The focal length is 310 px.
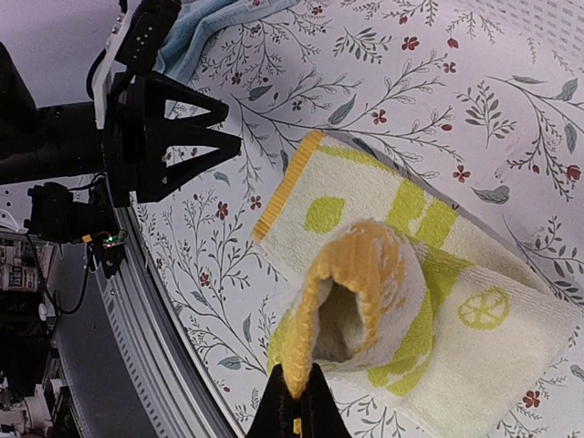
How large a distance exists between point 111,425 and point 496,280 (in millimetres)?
637

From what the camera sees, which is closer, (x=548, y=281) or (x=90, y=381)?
(x=548, y=281)

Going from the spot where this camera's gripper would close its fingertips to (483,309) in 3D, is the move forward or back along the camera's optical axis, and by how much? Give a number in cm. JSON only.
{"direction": "forward", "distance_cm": 7.6}

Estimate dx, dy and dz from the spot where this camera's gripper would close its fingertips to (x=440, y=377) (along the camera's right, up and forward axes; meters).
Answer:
(0.098, -0.056, 0.083)

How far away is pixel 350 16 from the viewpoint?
27.3 centimetres

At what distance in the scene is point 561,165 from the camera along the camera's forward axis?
0.160 m

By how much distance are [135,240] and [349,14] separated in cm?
40.7

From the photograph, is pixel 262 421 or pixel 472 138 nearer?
pixel 262 421

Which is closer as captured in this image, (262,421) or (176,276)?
(262,421)

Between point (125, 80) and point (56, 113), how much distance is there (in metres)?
0.058

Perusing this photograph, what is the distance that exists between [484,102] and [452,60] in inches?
1.89

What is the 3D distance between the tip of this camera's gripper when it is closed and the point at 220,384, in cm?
24.8

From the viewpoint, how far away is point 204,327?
314mm

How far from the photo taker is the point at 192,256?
1.116 ft

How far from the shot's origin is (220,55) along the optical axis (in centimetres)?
37.9

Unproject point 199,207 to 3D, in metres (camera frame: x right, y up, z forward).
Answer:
(-0.108, 0.011, 0.346)

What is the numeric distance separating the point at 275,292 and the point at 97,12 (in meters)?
0.559

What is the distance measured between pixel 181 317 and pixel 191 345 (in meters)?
0.036

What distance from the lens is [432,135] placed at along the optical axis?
0.217 metres

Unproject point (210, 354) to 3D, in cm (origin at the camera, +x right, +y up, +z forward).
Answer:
(-9.0, -14.8, 30.5)

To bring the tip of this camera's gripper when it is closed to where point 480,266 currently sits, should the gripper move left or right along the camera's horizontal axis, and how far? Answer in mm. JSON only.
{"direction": "right", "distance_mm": 121}

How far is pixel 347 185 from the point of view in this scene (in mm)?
239

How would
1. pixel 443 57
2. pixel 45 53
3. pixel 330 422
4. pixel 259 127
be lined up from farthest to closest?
pixel 45 53 > pixel 259 127 > pixel 443 57 > pixel 330 422

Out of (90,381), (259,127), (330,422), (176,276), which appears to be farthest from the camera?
(90,381)

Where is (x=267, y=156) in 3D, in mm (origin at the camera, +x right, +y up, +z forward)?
(-25, 60, 301)

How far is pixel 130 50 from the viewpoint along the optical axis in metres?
0.151

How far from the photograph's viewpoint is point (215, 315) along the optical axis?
0.308m
